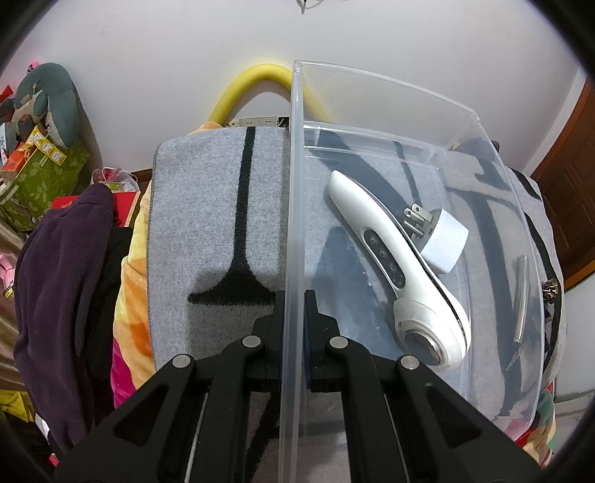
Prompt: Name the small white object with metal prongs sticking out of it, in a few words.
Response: a plug adapter

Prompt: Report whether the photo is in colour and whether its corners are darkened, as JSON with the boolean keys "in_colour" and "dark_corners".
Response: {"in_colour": true, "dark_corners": true}

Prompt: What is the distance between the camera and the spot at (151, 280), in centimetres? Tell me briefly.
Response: I'd say 14.5 centimeters.

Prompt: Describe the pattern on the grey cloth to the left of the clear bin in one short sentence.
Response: It has a bold black shape with a narrow stem that flares out at the bottom.

